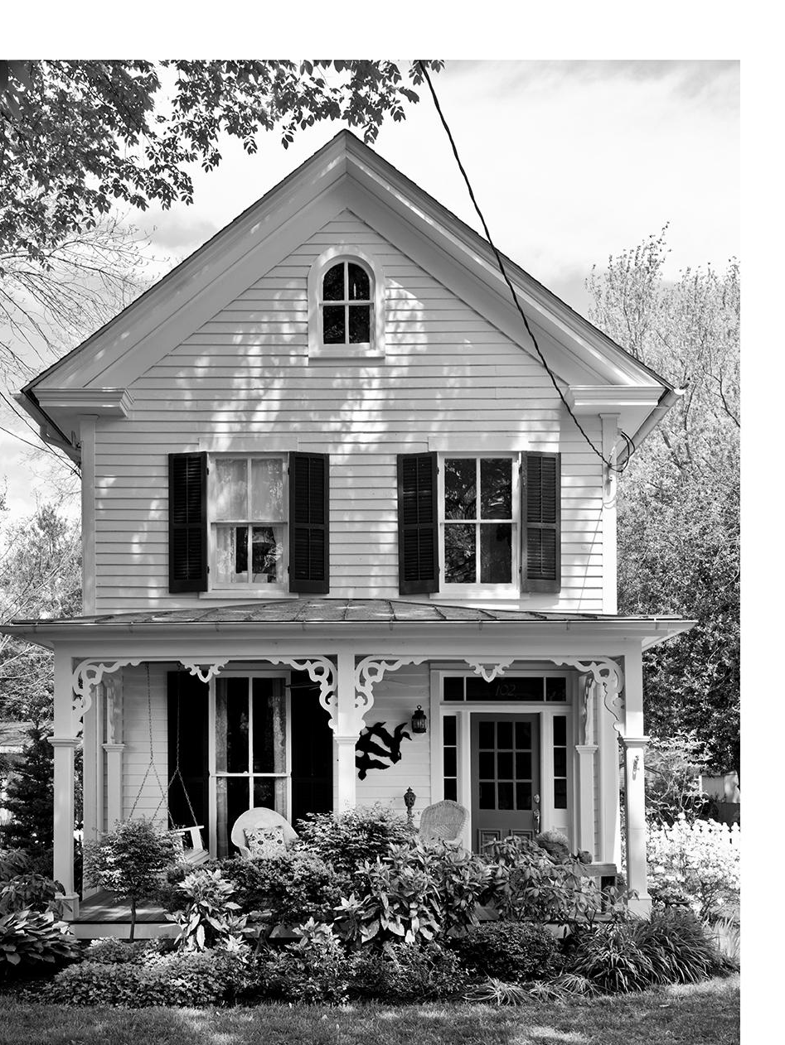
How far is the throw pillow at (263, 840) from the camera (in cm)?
991.4
